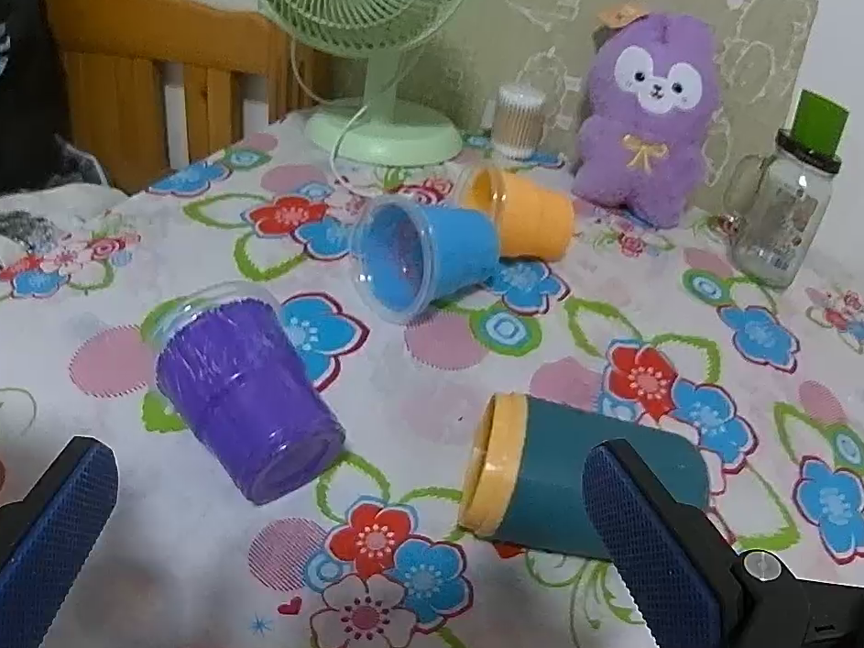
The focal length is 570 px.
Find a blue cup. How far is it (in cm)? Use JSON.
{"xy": [400, 253], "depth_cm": 38.9}
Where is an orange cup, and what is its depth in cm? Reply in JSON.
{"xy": [533, 220], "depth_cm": 39.4}
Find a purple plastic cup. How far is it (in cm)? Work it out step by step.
Pixel: (227, 368)
Edges: (186, 423), (300, 361)
Apparent span = √((300 - 186)² + (423 - 361)²) = 130 px
Physical span ≈ 5.8 cm
Distance from the camera = focal length · physical span / apparent span = 570 · 5.8 / 130 = 25.4 cm
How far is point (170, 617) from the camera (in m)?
0.19
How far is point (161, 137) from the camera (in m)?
0.90
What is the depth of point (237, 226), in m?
0.44
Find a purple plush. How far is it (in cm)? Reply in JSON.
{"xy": [655, 79], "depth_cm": 46.7}
